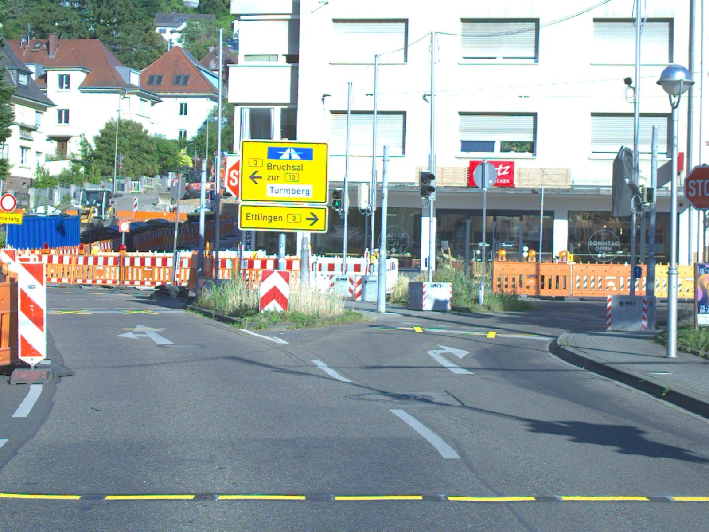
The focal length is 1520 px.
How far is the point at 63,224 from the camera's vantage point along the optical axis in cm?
5774

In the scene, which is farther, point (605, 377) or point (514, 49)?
point (514, 49)

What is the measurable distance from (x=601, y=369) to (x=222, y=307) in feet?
41.9

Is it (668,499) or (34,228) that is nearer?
(668,499)

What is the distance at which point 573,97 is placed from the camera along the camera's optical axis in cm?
4829

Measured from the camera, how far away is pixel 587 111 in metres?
48.2

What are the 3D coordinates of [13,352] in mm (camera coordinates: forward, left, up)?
(16576, 3728, -939)

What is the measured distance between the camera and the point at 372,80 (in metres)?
49.4

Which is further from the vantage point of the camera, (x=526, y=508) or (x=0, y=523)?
(x=526, y=508)

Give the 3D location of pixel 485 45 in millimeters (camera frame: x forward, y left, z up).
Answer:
(49000, -4215, 7063)

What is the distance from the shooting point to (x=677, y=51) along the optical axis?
4791cm

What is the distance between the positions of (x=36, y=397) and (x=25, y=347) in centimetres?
214

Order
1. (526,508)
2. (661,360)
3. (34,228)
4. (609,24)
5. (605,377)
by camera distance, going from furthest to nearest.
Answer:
(34,228), (609,24), (661,360), (605,377), (526,508)

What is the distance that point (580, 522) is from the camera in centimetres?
839

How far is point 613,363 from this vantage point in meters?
18.9

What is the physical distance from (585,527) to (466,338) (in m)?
16.3

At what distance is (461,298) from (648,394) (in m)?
16.9

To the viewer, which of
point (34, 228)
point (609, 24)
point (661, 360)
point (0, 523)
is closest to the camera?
point (0, 523)

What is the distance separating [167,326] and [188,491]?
55.8ft

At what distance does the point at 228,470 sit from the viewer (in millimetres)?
10145

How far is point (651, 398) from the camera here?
1557cm

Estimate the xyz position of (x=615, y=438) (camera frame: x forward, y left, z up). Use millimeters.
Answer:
(12155, -2080, -1364)

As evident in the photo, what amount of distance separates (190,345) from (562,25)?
95.7ft
